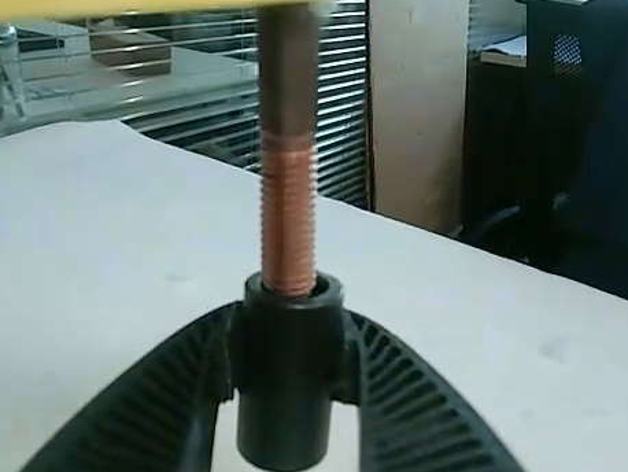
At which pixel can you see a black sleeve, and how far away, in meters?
(290, 365), 0.123 meters

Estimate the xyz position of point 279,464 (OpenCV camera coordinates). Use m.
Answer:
(-0.007, 0.048, 0.131)

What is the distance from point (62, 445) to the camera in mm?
88

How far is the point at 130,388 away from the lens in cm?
10.2

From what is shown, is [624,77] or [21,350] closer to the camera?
[21,350]

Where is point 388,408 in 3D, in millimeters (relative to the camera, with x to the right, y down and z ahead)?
(12, 28, 100)

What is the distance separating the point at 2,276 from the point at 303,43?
40.3cm

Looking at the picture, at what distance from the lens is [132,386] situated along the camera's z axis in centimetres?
10.2

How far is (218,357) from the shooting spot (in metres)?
0.12

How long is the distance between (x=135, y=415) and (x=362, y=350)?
4.3cm

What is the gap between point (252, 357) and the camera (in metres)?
0.12

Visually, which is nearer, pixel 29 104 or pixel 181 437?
pixel 181 437

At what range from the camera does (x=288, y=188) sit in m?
0.12

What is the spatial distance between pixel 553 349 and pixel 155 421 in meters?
0.36

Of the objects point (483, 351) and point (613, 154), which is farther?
point (613, 154)

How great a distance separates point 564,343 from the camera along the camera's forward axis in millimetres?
413

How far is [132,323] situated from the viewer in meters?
0.40
